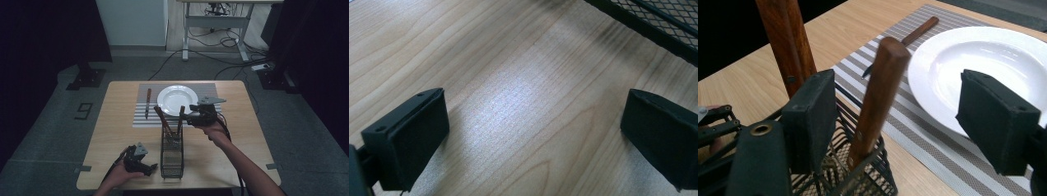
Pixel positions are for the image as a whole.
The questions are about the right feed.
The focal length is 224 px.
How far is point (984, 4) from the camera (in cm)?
167.0
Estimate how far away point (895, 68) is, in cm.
9.9
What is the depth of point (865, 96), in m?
0.117
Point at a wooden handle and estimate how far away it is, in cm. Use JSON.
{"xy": [879, 99], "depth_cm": 10.9}
